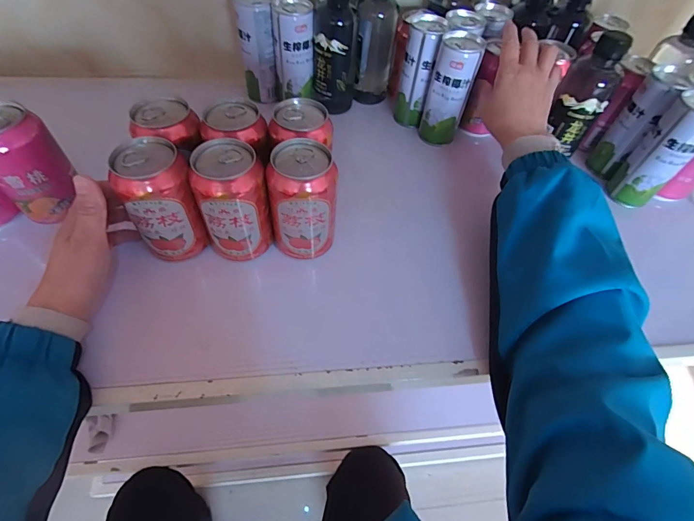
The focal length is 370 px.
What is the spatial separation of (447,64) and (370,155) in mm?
220

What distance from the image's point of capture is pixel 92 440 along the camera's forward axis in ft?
1.915

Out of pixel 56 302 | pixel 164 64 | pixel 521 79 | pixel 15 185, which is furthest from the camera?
pixel 164 64

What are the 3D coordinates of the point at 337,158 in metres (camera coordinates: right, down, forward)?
(-0.017, -0.180, 0.653)

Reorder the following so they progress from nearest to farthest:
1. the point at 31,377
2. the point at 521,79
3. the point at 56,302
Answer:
1. the point at 31,377
2. the point at 56,302
3. the point at 521,79

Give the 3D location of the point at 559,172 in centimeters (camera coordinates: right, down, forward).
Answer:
(19.9, -8.3, 34.7)

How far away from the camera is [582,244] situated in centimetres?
31.3

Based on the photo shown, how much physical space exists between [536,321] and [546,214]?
0.096m

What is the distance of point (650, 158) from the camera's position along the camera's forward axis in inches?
17.04

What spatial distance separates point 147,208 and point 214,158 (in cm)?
7.1

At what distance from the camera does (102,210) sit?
301 millimetres

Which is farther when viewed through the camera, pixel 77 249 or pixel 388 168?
pixel 388 168

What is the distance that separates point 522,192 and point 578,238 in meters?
0.066

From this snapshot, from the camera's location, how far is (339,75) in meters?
0.503

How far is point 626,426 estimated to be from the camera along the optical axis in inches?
8.37

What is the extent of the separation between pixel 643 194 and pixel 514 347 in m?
0.313

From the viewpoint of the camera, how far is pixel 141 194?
1.022ft

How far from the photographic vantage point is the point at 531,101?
0.411 meters

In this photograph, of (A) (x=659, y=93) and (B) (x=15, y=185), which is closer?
(B) (x=15, y=185)

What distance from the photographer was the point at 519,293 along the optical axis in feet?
1.061

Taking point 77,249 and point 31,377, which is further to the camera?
point 77,249

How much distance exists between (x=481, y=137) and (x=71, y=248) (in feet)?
1.744

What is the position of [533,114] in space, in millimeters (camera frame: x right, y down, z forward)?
(206, -162, 409)
